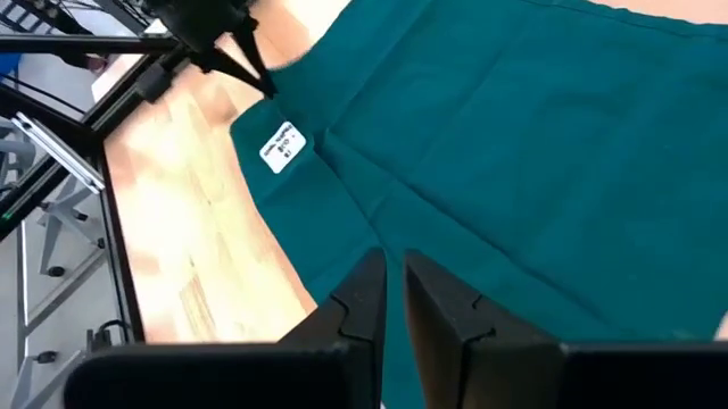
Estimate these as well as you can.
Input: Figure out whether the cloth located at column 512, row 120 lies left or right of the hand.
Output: right
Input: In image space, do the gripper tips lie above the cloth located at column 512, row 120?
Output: no
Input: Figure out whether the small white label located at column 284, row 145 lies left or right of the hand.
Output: left
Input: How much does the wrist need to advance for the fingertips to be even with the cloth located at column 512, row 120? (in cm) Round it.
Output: roughly 22 cm
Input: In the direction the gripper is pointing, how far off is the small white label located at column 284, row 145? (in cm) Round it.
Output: roughly 32 cm
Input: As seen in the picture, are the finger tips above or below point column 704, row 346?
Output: above
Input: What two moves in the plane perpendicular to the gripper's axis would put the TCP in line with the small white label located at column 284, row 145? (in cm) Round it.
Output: 10 cm to the left, 3 cm down
